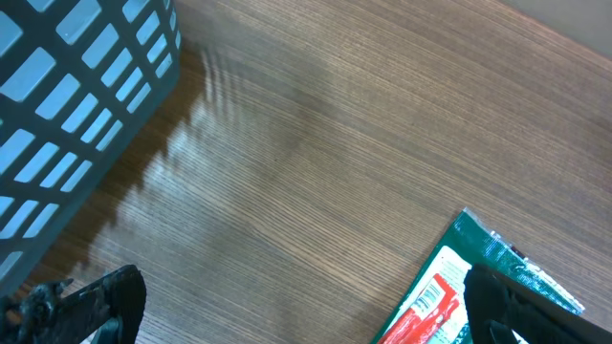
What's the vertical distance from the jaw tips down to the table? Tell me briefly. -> I'd estimate 7.2 inches.
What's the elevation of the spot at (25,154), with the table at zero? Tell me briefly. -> Its height is 4.4 inches.
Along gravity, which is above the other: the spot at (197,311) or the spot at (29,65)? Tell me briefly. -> It's the spot at (29,65).
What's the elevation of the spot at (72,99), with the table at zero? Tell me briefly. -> It's 4.4 inches up.
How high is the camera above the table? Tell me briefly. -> The camera is at 11.1 inches.
